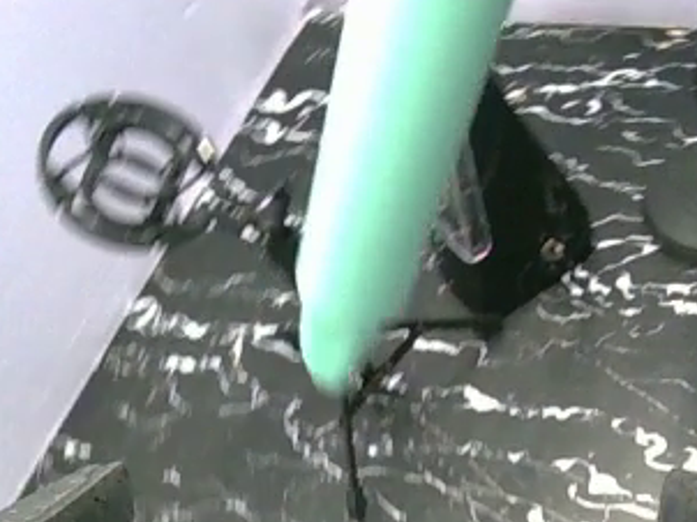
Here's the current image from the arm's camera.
If I drew a straight line from the green microphone located at (423, 72) to the spot at (573, 292), how long would it be? A rough figure will do. Use a full sentence.
The distance separating the green microphone located at (423, 72) and the spot at (573, 292) is roughly 501 mm.
Along the viewing direction, how far away is the spot at (146, 61)? A rough figure will do. Tell me briefly.
The spot at (146, 61) is at a depth of 822 mm.
For the spot at (649, 202) and the green microphone located at (423, 72), which is farther from the camera? Use a full sentence.
Of the two, the spot at (649, 202) and the green microphone located at (423, 72), the farther is the spot at (649, 202).
Give the depth of the spot at (573, 292) relative to the camera. A rough figure will do. Use a full sentence.
In this image, the depth of the spot at (573, 292) is roughly 666 mm.
which one closer to camera, the spot at (601, 144) or the spot at (545, 476)? Use a full sentence.
Depth-wise, of the spot at (601, 144) and the spot at (545, 476), the nearer is the spot at (545, 476).
How far does the spot at (51, 179) lie from the point of view of this shot? A rough figure will do. Use a full sentence.
The spot at (51, 179) has a depth from the camera of 505 mm.
Report the depth value at the spot at (504, 479). A rough figure will do. Use a full sentence.
Along the camera's viewing axis, the spot at (504, 479) is 595 mm out.
